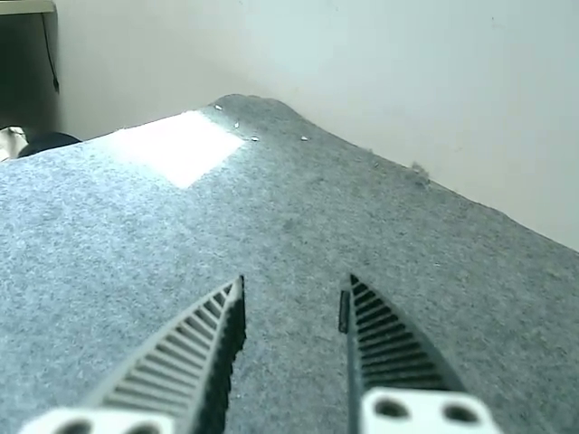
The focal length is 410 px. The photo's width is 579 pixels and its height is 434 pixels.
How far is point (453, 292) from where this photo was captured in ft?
1.15

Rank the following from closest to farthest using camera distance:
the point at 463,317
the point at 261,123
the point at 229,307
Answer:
the point at 229,307 < the point at 463,317 < the point at 261,123

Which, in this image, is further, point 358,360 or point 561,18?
point 561,18

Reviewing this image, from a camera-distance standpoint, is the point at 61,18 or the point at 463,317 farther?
the point at 61,18

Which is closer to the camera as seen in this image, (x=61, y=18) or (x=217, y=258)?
(x=217, y=258)

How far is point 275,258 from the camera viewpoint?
352mm

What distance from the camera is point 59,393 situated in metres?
0.23

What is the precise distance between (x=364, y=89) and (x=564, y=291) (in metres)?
0.31

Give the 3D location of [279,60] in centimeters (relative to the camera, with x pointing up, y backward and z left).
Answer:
(22.3, -57.6, 1.3)

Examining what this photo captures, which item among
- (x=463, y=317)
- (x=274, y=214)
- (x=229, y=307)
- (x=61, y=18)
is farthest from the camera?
(x=61, y=18)

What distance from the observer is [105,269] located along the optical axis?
316 millimetres

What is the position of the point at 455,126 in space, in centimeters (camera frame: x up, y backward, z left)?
(10.4, -45.9, -18.8)

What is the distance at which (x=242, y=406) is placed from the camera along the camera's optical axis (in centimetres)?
24.5

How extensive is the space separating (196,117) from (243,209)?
206 mm

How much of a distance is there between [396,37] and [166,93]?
47.8cm

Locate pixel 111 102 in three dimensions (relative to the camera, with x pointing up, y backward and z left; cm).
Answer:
(26.1, -92.1, 39.7)

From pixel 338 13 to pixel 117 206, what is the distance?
13.47 inches

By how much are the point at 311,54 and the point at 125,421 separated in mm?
534

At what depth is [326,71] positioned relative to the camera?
1.757 ft

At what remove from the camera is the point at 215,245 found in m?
0.35

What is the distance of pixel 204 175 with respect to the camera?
43.9 centimetres

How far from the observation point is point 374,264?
364mm

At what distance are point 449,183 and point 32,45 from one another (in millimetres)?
1100
